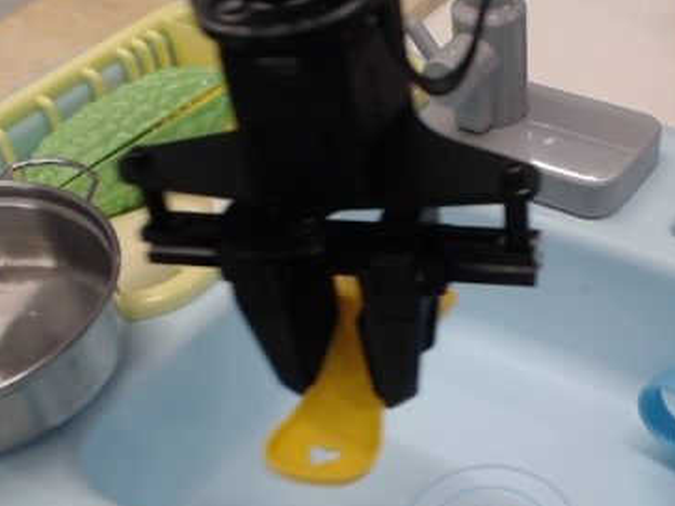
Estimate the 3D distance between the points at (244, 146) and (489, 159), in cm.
5.6
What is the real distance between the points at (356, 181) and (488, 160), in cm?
3.2
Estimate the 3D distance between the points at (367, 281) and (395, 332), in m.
0.02
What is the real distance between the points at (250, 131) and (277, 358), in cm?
6.7
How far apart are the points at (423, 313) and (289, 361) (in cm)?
4.3
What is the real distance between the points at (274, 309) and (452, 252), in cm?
4.8
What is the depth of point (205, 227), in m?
0.28
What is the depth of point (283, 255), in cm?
27.8
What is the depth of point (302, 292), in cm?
29.7
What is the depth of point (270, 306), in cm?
28.2
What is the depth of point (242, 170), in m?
0.27
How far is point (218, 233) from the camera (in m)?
0.28
